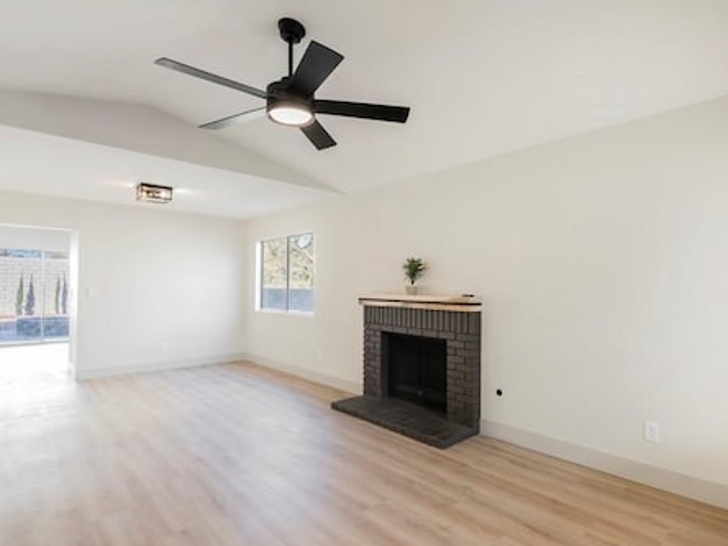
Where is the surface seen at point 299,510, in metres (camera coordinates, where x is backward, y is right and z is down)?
(-2.55, -0.39, 1.48)

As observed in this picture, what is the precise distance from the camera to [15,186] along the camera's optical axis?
550cm

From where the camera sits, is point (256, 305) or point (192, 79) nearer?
point (192, 79)

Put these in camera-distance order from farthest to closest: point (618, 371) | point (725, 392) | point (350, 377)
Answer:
point (350, 377) > point (618, 371) > point (725, 392)

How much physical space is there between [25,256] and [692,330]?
12.3 meters

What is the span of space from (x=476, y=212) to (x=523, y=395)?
1.74 meters

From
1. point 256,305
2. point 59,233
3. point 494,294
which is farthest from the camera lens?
point 59,233

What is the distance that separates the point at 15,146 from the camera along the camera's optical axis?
12.8 ft

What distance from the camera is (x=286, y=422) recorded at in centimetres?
421

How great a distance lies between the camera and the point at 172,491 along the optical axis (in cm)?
284

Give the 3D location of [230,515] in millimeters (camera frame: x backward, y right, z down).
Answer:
(-2519, -797, 1476)

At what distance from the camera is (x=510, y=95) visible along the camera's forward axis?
2944 millimetres

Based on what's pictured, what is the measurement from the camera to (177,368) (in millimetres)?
6896

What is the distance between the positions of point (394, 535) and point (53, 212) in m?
6.26

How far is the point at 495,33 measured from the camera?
7.92 ft

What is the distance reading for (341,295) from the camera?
5.54 meters

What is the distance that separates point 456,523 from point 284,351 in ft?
15.2

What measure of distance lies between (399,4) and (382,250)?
2868mm

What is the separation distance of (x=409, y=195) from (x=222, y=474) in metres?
3.21

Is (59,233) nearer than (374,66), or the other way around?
(374,66)

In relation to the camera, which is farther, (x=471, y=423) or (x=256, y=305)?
(x=256, y=305)

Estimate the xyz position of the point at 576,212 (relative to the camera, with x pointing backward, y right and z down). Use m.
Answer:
(-3.18, 1.70, -0.48)

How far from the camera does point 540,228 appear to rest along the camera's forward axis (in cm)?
340
